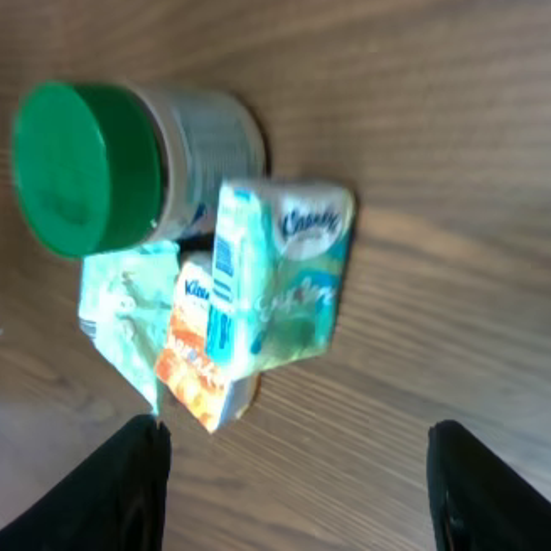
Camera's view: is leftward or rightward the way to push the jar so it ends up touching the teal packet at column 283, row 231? rightward
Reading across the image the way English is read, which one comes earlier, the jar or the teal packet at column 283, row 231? the jar
